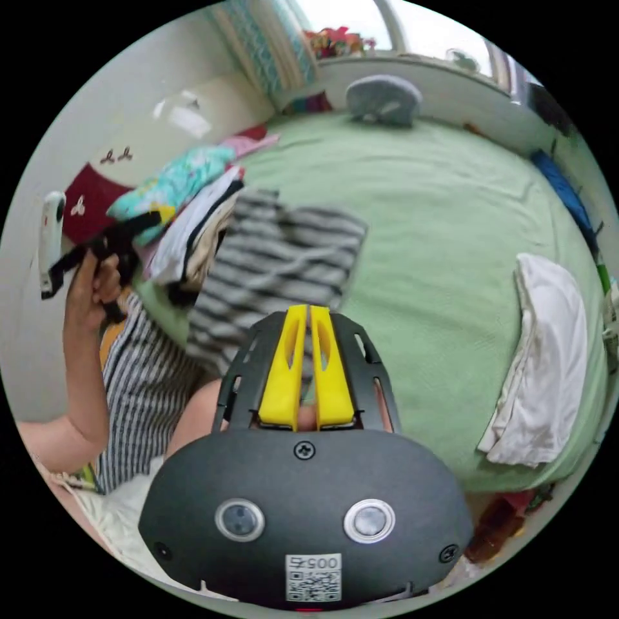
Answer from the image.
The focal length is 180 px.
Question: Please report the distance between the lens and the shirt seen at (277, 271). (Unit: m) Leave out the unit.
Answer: 0.295

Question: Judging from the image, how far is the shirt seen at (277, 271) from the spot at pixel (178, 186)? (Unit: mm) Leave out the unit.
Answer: 541

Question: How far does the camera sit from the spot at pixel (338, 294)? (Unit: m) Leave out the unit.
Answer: 0.281

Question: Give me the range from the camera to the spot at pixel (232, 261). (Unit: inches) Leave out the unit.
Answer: 12.8

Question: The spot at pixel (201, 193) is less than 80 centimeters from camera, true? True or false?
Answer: true

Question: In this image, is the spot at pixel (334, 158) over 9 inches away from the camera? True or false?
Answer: true

